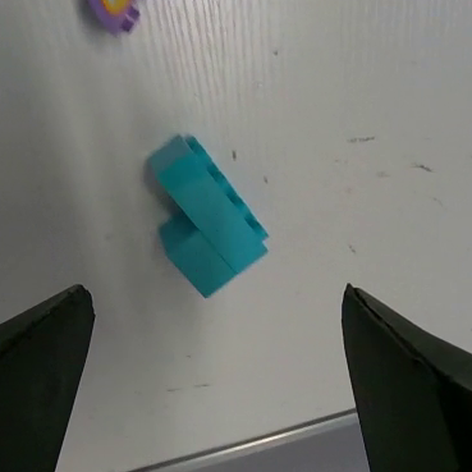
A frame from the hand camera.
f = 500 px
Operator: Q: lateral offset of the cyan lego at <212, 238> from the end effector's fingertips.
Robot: Probably 0.5 centimeters to the left.
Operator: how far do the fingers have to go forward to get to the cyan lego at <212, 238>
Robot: Roughly 6.4 centimeters.
